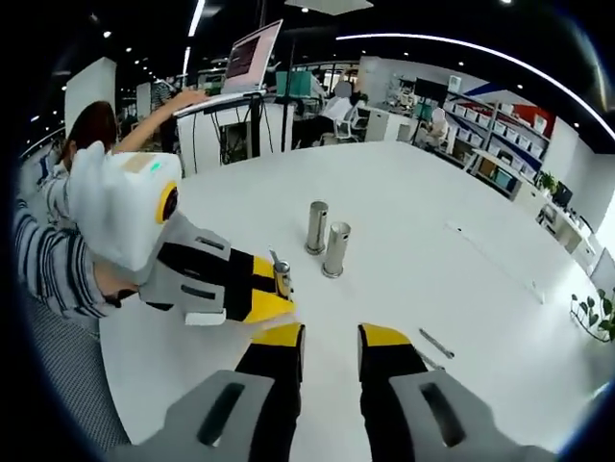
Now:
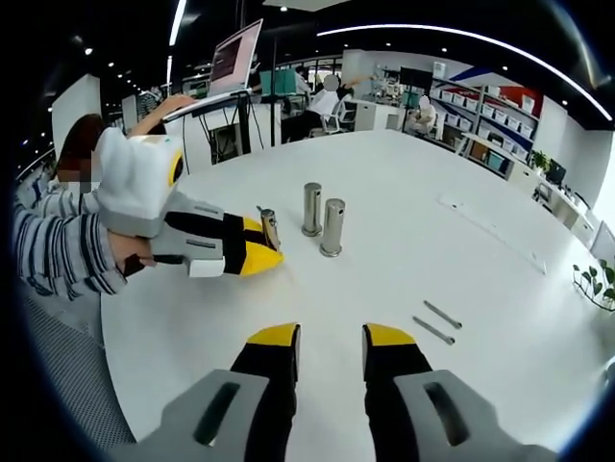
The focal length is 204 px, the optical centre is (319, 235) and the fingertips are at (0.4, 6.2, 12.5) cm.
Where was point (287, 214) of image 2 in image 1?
[291, 228]
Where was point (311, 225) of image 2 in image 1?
[314, 243]
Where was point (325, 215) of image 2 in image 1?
[330, 238]
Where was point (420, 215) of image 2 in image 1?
[424, 237]
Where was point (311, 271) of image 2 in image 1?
[312, 293]
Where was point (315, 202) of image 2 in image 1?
[320, 222]
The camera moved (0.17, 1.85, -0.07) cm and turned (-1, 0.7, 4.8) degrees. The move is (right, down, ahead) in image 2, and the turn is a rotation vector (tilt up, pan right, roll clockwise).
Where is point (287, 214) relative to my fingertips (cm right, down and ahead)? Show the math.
Match in image 1: (291, 228)
Lens distortion: small
With the camera's turn undone = (291, 228) rotated by (1, -0.7, -4.8) degrees = (288, 227)
Parallax in y = 227 - 214 = 13 px
Pixels from centre = 227 - 235 = -8 px
Depth = (focal length * move down - pixels from centre * move ahead) / parallax = (204 * 1.85 - (-8) * (-0.07)) / 13 = (377.4 - 0.56) / 13 = 376.84 / 13 = 29.0 cm
Right of the camera = (x - centre x) * depth / focal length = (287 - 319) * 29.0 / 204 = -4.5 cm
Down from the camera = (y - centre y) * depth / focal length = (214 - 235) * 29.0 / 204 = -3.0 cm
Offset = (right, down, depth) - fingertips = (-4.5, -3.0, 29.0) - (0.4, 6.2, 12.5) = (-4.9, -9.2, 16.5) cm
Between the fingers? no
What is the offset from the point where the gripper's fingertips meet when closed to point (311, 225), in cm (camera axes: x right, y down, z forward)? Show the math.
Match in image 1: (314, 243)
Lens distortion: small
With the camera's turn undone = (314, 243) rotated by (1, -0.7, -4.8) degrees = (312, 240)
Parallax in y = 240 - 225 = 15 px
Pixels from centre = 240 - 235 = 5 px
Depth = (focal length * move down - pixels from centre * move ahead) / parallax = (204 * 1.85 - 5 * (-0.07)) / 15 = (377.4 - (-0.35)) / 15 = 377.75 / 15 = 25.2 cm
Right of the camera = (x - centre x) * depth / focal length = (311 - 319) * 25.2 / 204 = -1.0 cm
Down from the camera = (y - centre y) * depth / focal length = (225 - 235) * 25.2 / 204 = -1.2 cm
Offset = (right, down, depth) - fingertips = (-1.0, -1.2, 25.2) - (0.4, 6.2, 12.5) = (-1.4, -7.4, 12.7) cm
Between the fingers? no
